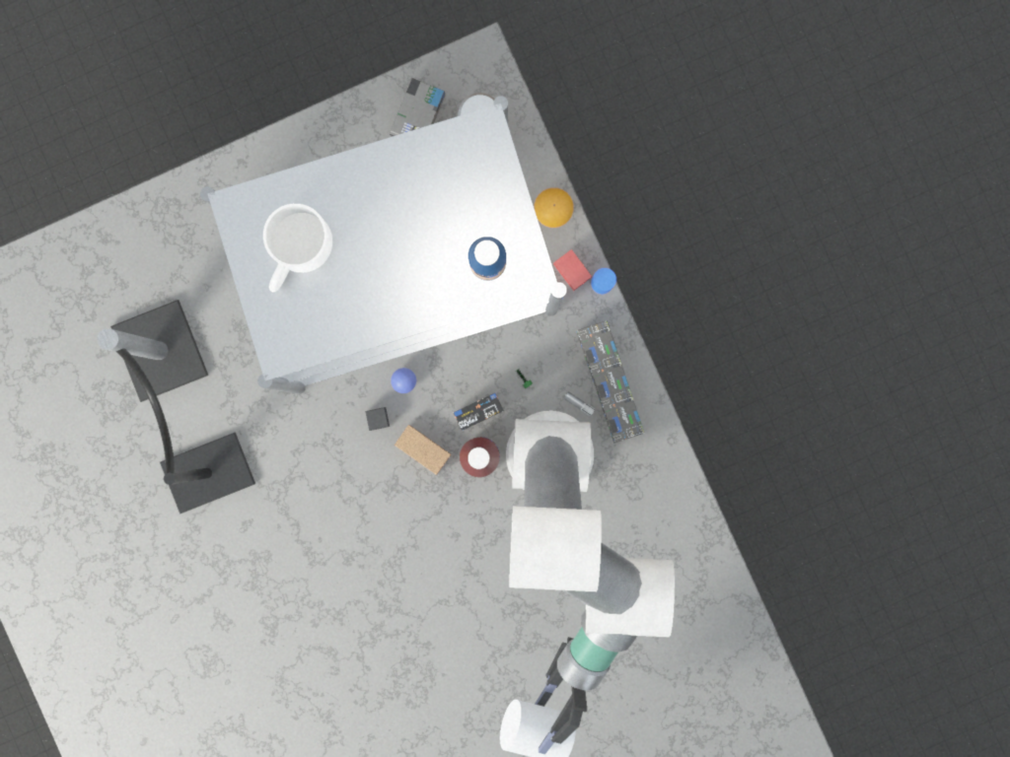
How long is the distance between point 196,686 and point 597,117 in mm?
1404

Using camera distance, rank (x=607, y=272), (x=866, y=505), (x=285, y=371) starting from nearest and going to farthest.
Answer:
1. (x=285, y=371)
2. (x=607, y=272)
3. (x=866, y=505)

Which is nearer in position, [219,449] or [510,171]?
[510,171]

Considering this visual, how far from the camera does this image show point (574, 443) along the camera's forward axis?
9.239ft

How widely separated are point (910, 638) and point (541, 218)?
4.215ft

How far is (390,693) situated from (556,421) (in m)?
0.507

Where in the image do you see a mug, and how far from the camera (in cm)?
(296, 240), 254.8 cm

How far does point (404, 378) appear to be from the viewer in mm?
2932

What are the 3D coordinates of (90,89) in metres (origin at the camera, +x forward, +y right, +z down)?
(3.706, -0.810, -0.565)

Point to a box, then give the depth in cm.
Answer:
(422, 449), 294.2 cm

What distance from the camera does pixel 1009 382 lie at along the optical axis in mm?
3691

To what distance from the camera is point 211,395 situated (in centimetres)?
297.0

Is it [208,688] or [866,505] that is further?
[866,505]

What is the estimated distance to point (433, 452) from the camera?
2.942 metres

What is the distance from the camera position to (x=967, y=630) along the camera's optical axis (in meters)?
3.678

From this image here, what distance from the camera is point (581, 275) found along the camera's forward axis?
9.661 feet

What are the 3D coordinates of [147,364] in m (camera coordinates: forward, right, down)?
(2.957, -0.557, -0.022)

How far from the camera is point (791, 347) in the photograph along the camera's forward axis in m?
3.692

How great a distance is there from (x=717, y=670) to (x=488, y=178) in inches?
35.51
